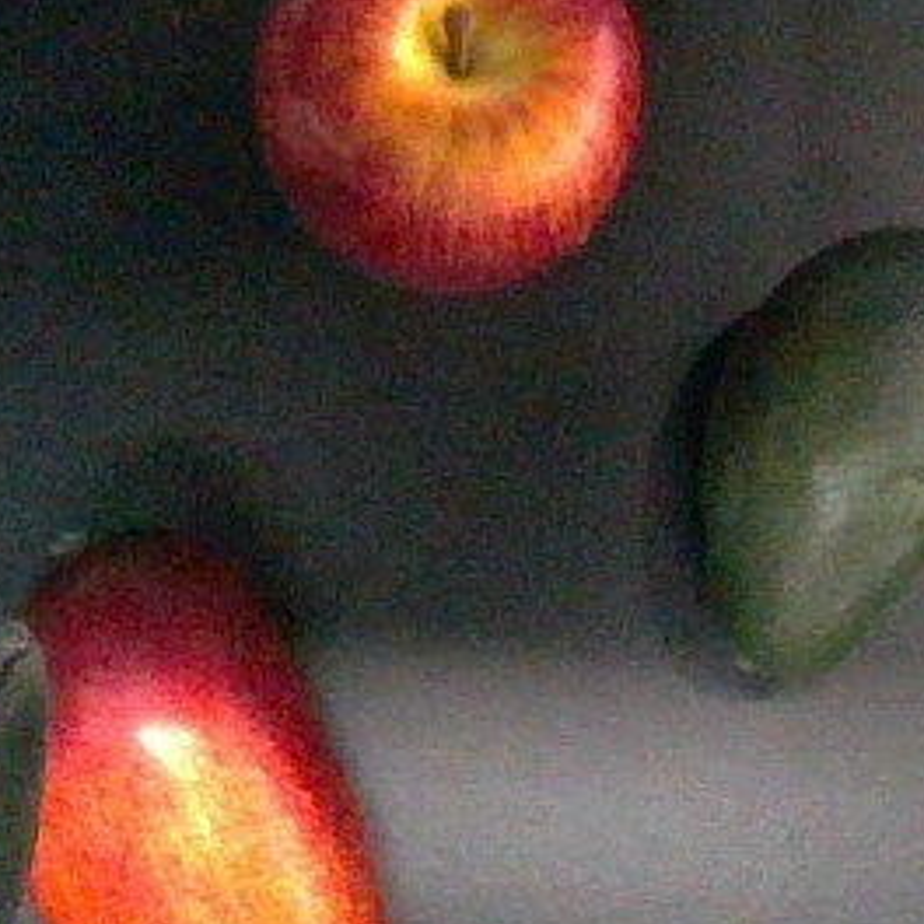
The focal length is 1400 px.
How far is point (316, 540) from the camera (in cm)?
31.2
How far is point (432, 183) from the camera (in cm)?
27.7
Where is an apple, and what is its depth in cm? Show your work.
Pixel: (446, 96)
Opposite edges: (270, 6), (624, 183)
Size in the image = sqrt((624 - 270)^2 + (183 - 6)^2) = 396 px
Actual size ≈ 8.2 cm
Distance from the camera = focal length * actual size / size in the image = 1400 * 8.2 / 396 = 29.0 cm
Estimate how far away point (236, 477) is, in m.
0.315
